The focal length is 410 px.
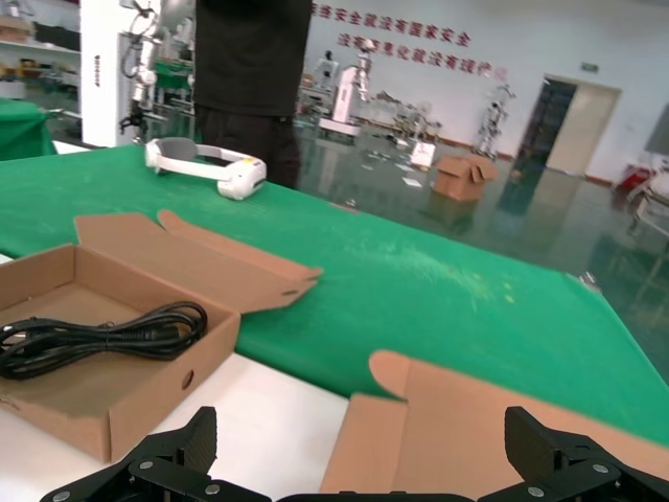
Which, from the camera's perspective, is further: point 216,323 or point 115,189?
point 115,189

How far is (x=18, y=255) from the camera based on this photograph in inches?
21.03

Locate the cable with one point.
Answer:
[100, 334]

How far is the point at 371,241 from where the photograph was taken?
0.802 meters

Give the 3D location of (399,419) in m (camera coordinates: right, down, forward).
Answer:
(0.048, 0.127, 0.312)

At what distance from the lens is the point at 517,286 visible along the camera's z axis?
0.750m

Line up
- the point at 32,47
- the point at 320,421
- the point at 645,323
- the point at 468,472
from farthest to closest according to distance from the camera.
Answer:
the point at 32,47
the point at 645,323
the point at 320,421
the point at 468,472

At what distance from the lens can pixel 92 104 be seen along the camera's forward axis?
2.517 m

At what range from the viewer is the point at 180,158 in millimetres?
914

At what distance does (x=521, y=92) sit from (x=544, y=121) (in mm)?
470

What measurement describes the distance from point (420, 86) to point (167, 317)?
564.8 cm

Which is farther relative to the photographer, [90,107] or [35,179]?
[90,107]

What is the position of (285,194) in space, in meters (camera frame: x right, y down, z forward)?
(-0.118, -0.137, 0.953)

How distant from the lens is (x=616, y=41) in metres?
4.748

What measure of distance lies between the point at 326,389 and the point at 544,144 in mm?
5655

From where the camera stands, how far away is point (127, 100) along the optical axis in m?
2.438

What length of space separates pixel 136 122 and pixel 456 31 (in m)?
4.387

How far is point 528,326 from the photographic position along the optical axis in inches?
24.62
